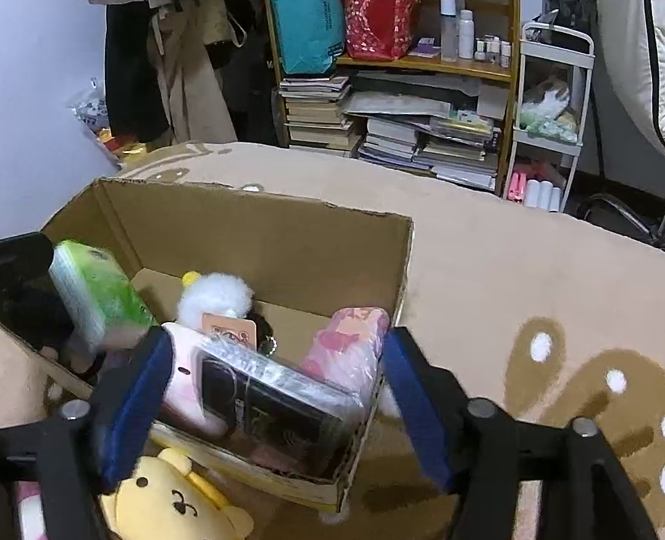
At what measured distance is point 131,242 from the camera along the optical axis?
11.82 inches

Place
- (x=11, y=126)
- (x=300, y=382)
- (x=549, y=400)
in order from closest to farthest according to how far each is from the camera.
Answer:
(x=300, y=382), (x=549, y=400), (x=11, y=126)

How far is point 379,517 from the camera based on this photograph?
0.630 feet

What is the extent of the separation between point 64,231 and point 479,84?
3.379 ft

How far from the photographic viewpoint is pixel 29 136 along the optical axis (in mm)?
857

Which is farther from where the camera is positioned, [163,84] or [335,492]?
[163,84]

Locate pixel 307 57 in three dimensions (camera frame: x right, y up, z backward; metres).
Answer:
(-0.055, 0.577, -0.921)

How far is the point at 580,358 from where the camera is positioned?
253mm

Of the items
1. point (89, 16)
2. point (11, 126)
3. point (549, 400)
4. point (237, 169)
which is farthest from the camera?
point (89, 16)

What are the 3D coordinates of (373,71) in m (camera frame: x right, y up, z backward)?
(0.132, 0.554, -0.972)

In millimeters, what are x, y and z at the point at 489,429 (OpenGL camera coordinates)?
(34, -34, -71)

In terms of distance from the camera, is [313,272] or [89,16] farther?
[89,16]

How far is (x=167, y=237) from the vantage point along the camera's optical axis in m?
0.278

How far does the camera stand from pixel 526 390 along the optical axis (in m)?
0.241

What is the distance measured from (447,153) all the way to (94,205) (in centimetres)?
98.6

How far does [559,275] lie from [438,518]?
0.246 meters

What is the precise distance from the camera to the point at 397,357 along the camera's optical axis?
0.340ft

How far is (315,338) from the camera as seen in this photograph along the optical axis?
10.04 inches

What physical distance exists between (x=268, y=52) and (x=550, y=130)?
87.7cm

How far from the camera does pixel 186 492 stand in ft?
0.547

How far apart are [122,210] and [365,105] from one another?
910mm

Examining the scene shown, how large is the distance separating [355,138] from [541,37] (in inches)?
24.83

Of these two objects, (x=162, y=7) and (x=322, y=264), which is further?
(x=162, y=7)
